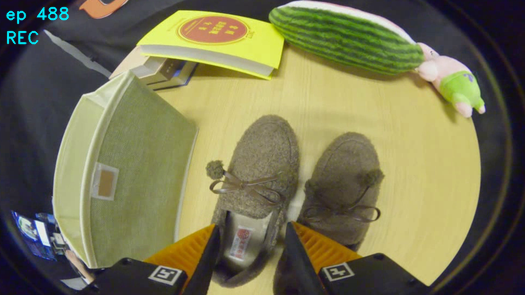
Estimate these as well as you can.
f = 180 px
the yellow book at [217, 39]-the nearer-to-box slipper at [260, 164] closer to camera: nearer-to-box slipper
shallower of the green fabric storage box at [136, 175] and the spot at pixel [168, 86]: green fabric storage box at [136, 175]
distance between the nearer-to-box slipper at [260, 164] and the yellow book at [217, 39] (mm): 267
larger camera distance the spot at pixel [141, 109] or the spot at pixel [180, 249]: spot at pixel [141, 109]
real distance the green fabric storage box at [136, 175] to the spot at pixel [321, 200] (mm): 210
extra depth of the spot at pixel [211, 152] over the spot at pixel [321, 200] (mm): 133
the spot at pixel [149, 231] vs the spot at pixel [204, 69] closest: spot at pixel [149, 231]
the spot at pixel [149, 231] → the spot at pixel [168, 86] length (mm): 357
